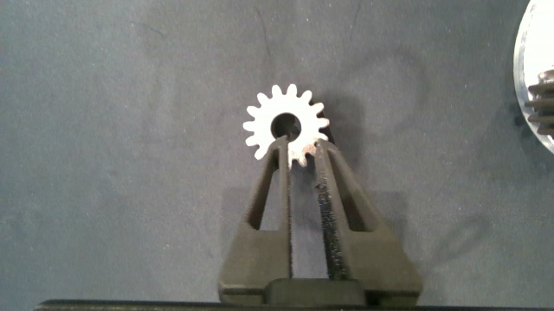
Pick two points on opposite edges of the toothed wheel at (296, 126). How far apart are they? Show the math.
Actual size ≈ 3.9 cm
Opposite edges: (250, 114), (326, 135)
Size in pixels = √((326 − 250)² + (135 − 114)²) = 79 px
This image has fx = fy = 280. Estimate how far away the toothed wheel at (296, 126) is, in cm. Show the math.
Depth = focal length × actual size / size in pixels = 280 × 3.9 / 79 = 13.8 cm
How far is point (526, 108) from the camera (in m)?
0.151
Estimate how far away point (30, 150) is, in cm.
18.0
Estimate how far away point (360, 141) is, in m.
0.164
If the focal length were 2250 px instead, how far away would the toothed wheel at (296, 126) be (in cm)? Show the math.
Depth = focal length × actual size / size in pixels = 2250 × 3.9 / 79 = 111.1 cm
